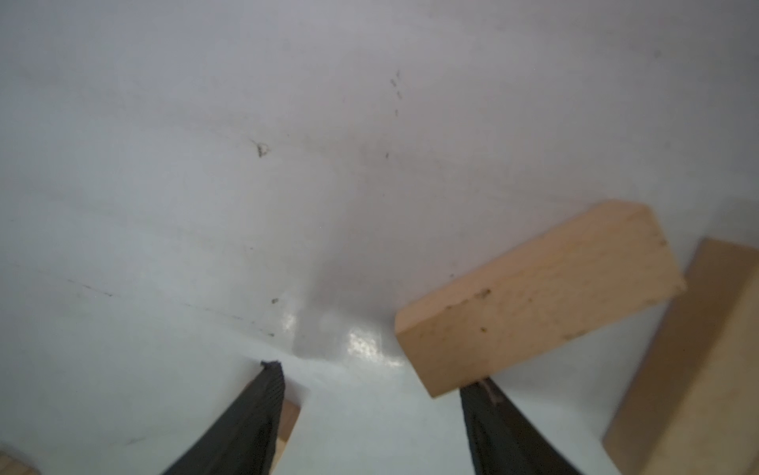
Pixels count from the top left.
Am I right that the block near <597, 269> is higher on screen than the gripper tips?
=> Yes.
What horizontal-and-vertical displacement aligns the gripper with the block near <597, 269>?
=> 6.2 cm right and 4.5 cm up.
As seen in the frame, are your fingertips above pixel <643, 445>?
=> Yes.
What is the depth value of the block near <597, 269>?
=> 7.2 cm.
